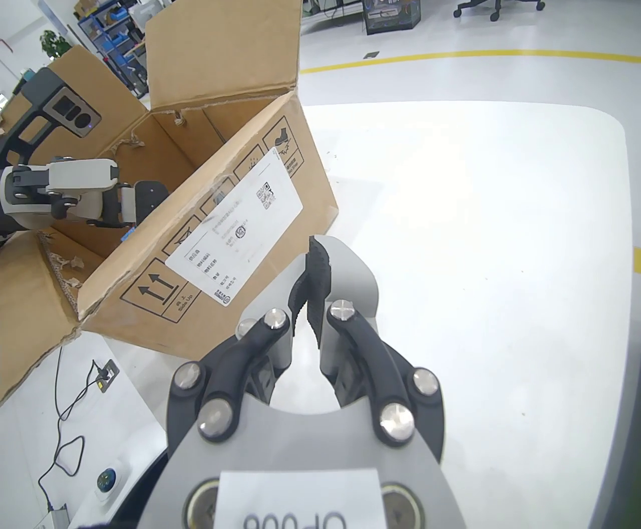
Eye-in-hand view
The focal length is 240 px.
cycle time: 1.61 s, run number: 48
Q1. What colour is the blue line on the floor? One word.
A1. Yellow

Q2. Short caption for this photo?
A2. Robot gripper beside an open box

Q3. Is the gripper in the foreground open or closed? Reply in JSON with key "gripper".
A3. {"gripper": "closed"}

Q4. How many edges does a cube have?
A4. 12 edges

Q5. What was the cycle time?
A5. The cycle time was 1.61 s.

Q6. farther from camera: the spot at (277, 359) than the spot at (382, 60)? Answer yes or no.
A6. No

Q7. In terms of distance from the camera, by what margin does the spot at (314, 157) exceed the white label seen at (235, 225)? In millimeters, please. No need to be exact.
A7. 54 mm.

